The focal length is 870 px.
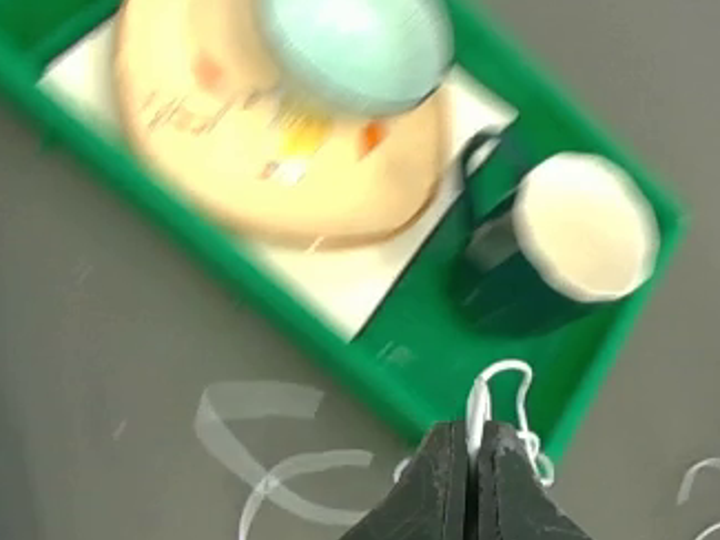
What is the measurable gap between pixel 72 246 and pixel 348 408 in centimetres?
16.9

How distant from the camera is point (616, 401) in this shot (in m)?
0.56

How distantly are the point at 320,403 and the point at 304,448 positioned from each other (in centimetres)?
2.7

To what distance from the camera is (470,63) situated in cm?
57.1

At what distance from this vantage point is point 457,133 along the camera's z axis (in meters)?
0.56

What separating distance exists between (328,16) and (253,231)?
12.7cm

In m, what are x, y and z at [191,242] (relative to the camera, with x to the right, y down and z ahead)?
(-0.083, -0.013, 0.448)

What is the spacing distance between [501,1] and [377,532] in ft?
2.03

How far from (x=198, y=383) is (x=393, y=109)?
181 mm

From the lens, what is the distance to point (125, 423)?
44.4cm

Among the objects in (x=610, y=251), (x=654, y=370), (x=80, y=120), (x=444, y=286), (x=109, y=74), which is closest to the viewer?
(x=80, y=120)

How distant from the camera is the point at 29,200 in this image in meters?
0.47

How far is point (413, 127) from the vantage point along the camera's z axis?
0.54 metres

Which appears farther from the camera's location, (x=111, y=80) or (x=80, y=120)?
(x=111, y=80)

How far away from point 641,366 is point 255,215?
286 mm

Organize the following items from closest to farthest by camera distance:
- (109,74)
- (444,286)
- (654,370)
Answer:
(109,74) < (444,286) < (654,370)

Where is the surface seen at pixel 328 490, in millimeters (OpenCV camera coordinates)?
(-17, 120, 469)

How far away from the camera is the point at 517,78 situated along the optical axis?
22.04 inches

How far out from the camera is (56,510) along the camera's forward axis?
41.8 centimetres

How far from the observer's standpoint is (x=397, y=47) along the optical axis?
501 millimetres

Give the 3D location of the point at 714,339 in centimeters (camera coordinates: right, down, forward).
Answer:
(26.3, 5.1, 61.6)

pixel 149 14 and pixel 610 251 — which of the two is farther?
pixel 149 14

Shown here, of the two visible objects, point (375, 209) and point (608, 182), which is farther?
point (375, 209)
